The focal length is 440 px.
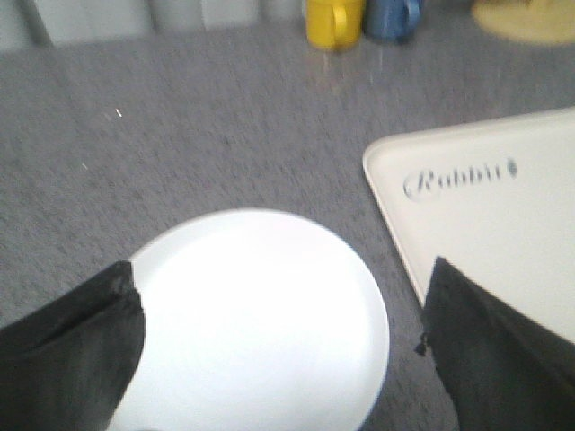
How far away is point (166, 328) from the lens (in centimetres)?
29.2

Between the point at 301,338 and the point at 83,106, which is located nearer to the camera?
the point at 301,338

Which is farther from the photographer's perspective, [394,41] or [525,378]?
[394,41]

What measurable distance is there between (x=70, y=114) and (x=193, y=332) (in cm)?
29.1

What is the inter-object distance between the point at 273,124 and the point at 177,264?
17.7cm

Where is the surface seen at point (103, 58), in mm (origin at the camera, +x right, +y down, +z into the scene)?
(-222, -165, 535)

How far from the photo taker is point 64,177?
39.4 cm

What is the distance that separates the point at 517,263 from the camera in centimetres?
30.7

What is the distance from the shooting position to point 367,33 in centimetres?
54.4

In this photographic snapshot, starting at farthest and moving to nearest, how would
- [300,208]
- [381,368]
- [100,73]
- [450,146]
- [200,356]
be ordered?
[100,73] > [450,146] > [300,208] > [200,356] > [381,368]

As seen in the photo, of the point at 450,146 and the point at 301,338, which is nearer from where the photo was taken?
the point at 301,338

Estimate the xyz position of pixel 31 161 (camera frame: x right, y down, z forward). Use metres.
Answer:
(-0.237, -0.032, 0.411)

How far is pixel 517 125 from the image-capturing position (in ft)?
1.295

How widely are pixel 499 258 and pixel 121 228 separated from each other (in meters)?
0.284

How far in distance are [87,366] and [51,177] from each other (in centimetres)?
36.2

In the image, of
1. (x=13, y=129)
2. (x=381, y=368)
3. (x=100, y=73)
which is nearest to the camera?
(x=381, y=368)

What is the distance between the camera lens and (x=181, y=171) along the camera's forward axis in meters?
0.393

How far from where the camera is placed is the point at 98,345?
8.4 cm

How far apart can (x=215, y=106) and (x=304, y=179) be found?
141 mm

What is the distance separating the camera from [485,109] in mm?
429

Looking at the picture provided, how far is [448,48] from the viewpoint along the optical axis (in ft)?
1.693

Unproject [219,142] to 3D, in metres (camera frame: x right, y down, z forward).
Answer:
(-0.065, -0.050, 0.418)
